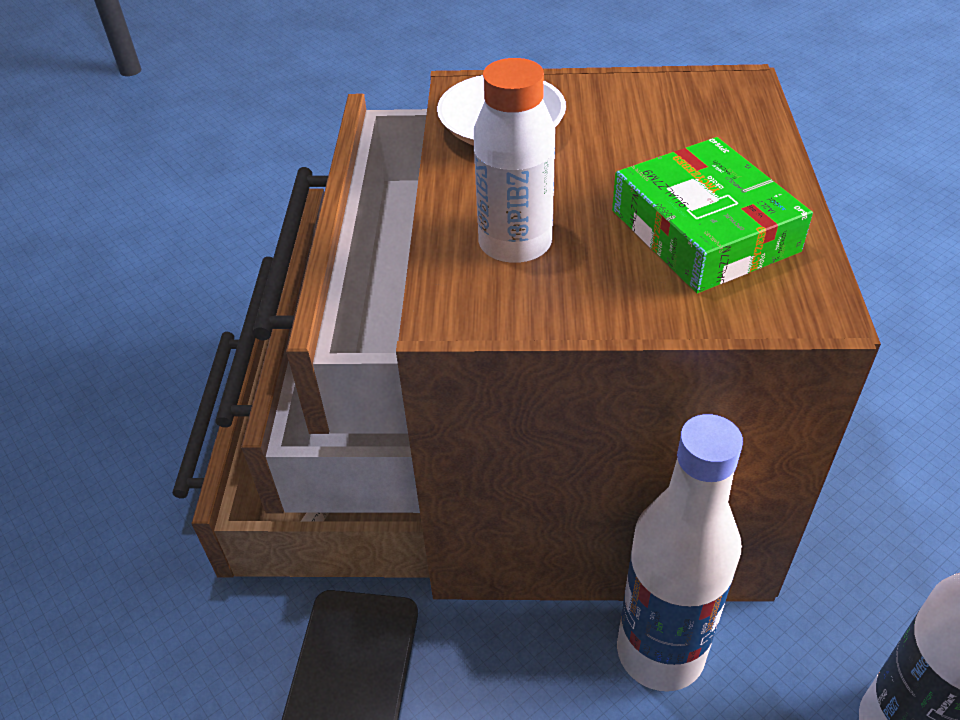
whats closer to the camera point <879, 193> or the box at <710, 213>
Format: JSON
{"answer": "box at <710, 213>"}
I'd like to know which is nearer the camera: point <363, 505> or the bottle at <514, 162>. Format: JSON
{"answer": "bottle at <514, 162>"}
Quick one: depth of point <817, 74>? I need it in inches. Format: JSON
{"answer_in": 44}
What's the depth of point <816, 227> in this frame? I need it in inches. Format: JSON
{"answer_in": 21}
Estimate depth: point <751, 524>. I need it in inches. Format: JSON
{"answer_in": 22}
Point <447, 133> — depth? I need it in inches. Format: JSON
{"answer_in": 24}
